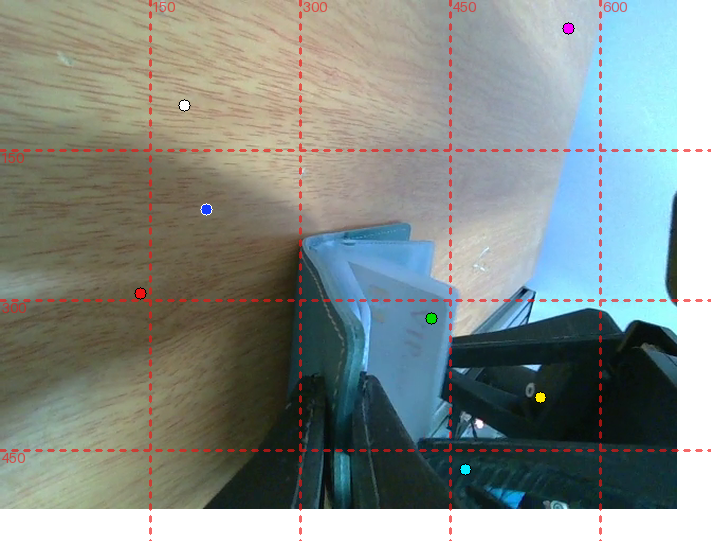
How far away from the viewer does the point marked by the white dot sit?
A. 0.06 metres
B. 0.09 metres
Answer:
B. 0.09 metres
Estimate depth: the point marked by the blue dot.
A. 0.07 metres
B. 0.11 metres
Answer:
B. 0.11 metres
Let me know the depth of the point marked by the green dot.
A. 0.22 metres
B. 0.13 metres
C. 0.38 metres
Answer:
B. 0.13 metres
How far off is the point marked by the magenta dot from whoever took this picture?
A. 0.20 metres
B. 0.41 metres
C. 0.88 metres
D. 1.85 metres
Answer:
B. 0.41 metres
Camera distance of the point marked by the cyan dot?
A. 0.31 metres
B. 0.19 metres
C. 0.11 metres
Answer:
C. 0.11 metres
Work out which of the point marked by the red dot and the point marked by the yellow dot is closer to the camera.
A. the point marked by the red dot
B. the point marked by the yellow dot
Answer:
A. the point marked by the red dot
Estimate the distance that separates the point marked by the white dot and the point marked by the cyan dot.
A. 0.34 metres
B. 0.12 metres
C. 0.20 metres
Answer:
B. 0.12 metres
